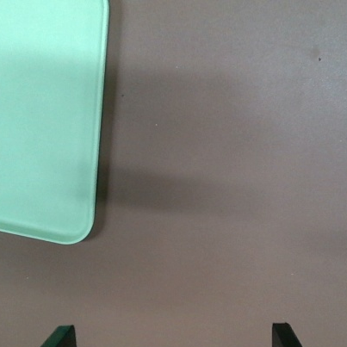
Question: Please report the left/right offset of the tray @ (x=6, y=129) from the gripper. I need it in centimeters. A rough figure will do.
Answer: 18 centimeters to the left or so.

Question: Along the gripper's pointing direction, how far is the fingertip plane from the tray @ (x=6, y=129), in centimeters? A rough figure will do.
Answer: About 18 centimeters, forward only.

